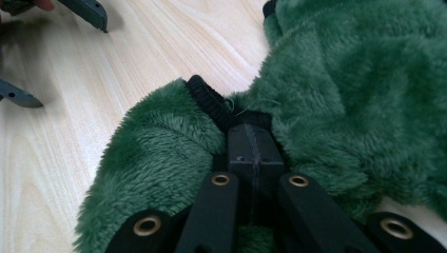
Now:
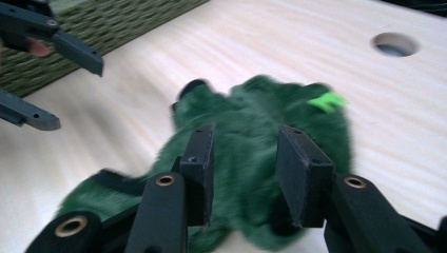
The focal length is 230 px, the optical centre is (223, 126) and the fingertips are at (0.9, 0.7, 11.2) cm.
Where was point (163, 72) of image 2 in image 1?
out of view
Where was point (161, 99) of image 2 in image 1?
[242, 1]
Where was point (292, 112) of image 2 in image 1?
out of view
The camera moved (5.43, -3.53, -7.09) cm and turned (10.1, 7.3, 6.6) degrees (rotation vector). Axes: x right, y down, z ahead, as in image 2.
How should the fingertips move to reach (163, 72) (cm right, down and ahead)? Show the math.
Match in image 1: out of view, so can't triangulate
Depth ~ 30.0 cm
Right of the camera = (x - centre x) * depth / focal length = (163 - 223) * 30.0 / 230 = -7.8 cm
Down from the camera = (y - centre y) * depth / focal length = (72 - 126) * 30.0 / 230 = -7.0 cm
Offset = (right, down, depth) - fingertips = (-7.8, -7.0, 30.0) - (0.9, 0.7, 11.2) = (-8.7, -7.7, 18.8) cm
Would closing now pinch that exact spot? no
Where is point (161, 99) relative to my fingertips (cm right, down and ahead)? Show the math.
Match in image 1: (242, 1)
Lens distortion: small
With the camera's turn undone = (242, 1) rotated by (-10.1, -7.3, -6.6) degrees = (201, 50)
Parallax in y = 50 - 99 = -49 px
Pixels from centre = 50 - 126 = -76 px
Depth = (focal length * move down - pixels from centre * move ahead) / parallax = (230 * (-3.53) - (-76) * (-7.09)) / (-49) = (-811.9 - 538.84) / (-49) = -1350.74 / (-49) = 27.6 cm
Right of the camera = (x - centre x) * depth / focal length = (161 - 223) * 27.6 / 230 = -7.4 cm
Down from the camera = (y - centre y) * depth / focal length = (99 - 126) * 27.6 / 230 = -3.2 cm
Offset = (right, down, depth) - fingertips = (-7.4, -3.2, 27.6) - (0.9, 0.7, 11.2) = (-8.3, -3.9, 16.4) cm
Would closing now pinch that exact spot? no
